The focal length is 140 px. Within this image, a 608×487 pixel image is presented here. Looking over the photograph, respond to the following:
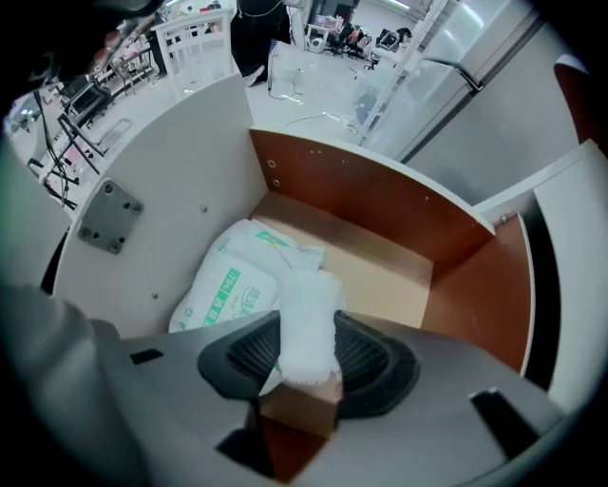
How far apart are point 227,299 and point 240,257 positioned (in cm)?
4.1

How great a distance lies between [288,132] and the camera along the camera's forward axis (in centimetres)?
11.4

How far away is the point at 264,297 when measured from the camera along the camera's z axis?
0.413 feet

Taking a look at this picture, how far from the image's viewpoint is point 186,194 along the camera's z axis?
98 mm

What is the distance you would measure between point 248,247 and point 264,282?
0.127 feet

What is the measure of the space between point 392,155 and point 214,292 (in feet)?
1.263

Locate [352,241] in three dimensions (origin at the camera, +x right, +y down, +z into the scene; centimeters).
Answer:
(6.0, -0.1, 18.1)

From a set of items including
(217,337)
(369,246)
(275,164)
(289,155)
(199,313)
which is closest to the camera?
(217,337)

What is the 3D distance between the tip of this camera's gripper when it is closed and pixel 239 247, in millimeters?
82

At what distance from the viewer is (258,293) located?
0.410 feet

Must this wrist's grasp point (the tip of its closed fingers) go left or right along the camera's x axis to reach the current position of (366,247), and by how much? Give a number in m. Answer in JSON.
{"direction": "right", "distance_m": 0.084}

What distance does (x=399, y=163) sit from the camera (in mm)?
100

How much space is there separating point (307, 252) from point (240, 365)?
0.109m

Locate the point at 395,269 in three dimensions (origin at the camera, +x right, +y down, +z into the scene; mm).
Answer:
(115, 35, 166)

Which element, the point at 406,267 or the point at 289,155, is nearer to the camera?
the point at 289,155

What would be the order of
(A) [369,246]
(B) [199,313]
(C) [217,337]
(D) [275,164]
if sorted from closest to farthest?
(C) [217,337]
(B) [199,313]
(D) [275,164]
(A) [369,246]

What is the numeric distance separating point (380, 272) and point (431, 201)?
10.1 centimetres

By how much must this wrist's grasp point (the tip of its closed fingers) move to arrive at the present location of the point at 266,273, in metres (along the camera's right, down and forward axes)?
(-0.031, -0.023, 0.026)

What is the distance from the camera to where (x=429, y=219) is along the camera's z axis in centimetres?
11.6

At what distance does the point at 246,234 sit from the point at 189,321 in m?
0.106

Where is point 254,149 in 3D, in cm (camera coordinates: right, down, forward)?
(-6.1, -10.8, 14.6)

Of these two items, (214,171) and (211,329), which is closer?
(211,329)

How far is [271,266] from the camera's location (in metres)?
0.135

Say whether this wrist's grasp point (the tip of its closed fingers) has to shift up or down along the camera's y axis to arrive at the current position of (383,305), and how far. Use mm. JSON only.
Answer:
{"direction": "down", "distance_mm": 23}

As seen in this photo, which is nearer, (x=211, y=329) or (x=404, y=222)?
(x=211, y=329)

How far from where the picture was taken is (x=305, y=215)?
0.196m

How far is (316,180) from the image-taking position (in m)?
0.152
